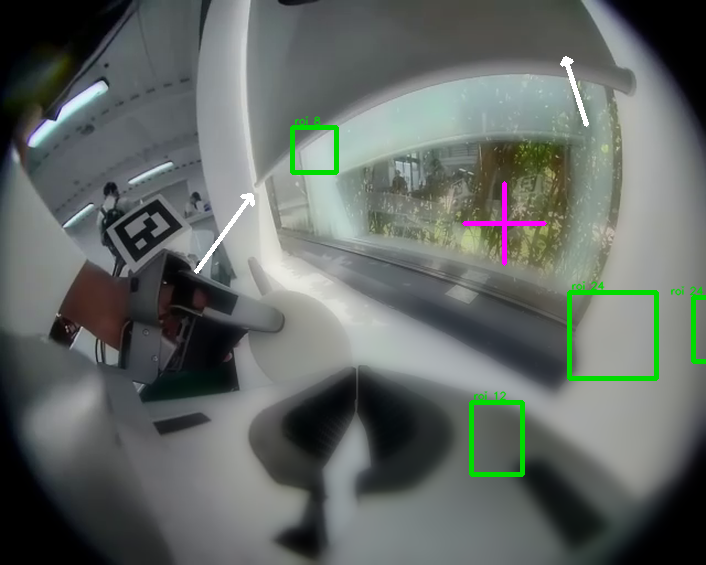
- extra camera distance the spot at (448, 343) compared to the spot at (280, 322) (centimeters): 5.6
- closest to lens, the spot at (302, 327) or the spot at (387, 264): spot at (302, 327)
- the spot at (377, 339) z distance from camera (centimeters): 25.1
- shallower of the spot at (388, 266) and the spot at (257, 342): spot at (257, 342)
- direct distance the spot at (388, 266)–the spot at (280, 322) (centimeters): 26.9
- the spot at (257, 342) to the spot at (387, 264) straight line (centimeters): 30.6
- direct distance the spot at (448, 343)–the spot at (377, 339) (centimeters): 10.6
